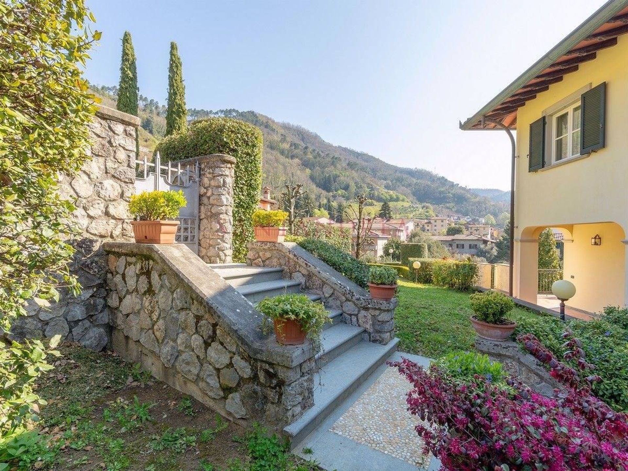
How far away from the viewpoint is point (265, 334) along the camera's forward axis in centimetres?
252

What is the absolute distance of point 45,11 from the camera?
1.92m

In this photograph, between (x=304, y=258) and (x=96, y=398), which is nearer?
(x=96, y=398)

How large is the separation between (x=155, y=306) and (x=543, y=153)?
8.85 meters

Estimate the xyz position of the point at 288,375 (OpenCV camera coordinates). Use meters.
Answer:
(-0.20, 1.12, 2.26)

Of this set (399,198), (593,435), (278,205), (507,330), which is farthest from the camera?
(399,198)

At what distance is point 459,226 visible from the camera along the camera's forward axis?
1971 inches

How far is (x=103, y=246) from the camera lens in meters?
3.57

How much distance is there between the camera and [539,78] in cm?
650

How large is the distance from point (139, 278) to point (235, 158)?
3680 millimetres

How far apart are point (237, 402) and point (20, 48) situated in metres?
3.00

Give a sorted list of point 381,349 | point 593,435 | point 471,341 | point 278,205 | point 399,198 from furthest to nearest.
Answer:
point 399,198 > point 278,205 > point 471,341 > point 381,349 > point 593,435

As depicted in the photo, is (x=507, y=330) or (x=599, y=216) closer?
(x=507, y=330)

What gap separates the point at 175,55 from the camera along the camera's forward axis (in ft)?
47.9

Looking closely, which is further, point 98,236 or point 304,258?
point 304,258

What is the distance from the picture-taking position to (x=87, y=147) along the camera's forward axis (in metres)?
2.40

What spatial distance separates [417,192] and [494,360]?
71409mm

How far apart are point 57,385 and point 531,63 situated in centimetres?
933

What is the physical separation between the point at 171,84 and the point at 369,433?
57.0 feet

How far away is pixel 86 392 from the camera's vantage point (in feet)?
9.13

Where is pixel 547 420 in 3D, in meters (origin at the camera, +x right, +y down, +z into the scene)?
(1.07, 0.85, 1.31)

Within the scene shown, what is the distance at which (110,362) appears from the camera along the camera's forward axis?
128 inches

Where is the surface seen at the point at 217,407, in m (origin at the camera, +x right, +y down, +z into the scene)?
(-0.90, 1.60, 2.63)
